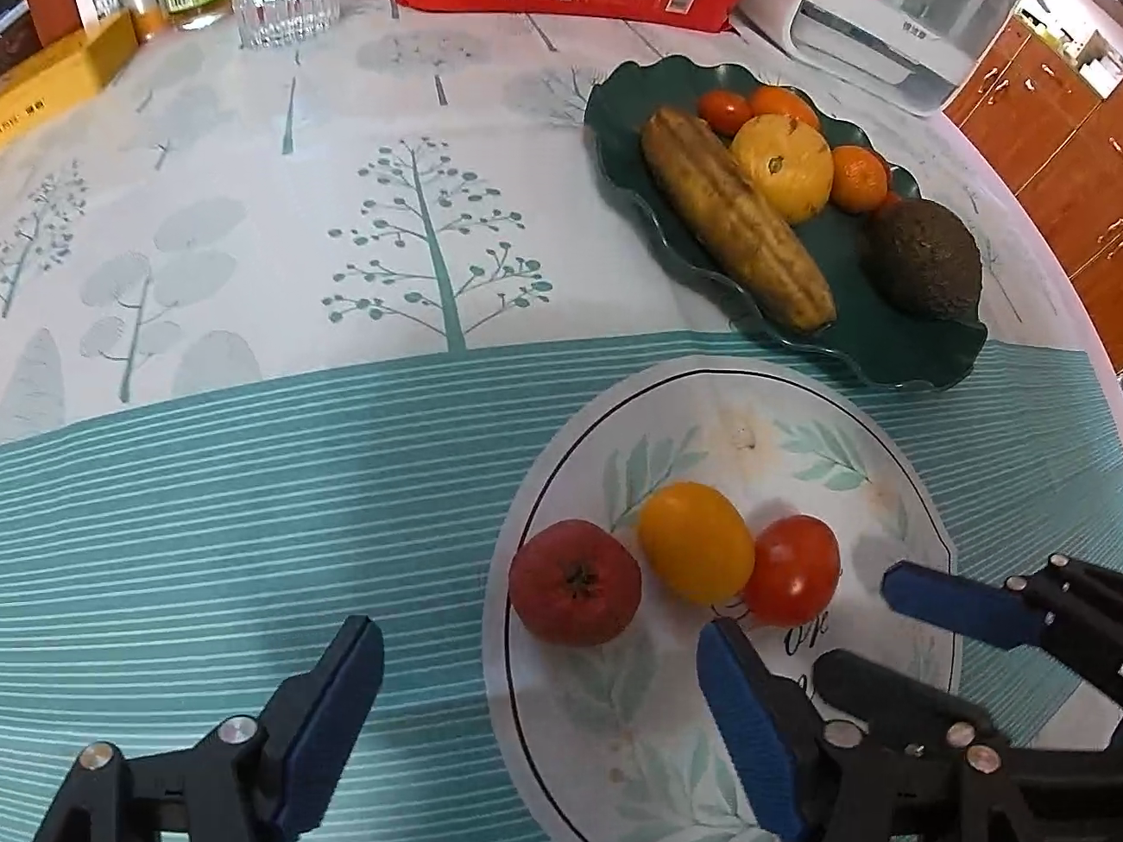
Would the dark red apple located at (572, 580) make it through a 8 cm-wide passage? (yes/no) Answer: Yes.
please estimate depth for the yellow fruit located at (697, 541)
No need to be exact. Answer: 14 cm.
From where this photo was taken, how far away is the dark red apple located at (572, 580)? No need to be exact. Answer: 13 cm.
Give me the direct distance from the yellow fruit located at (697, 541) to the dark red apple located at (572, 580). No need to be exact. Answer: 4 cm.
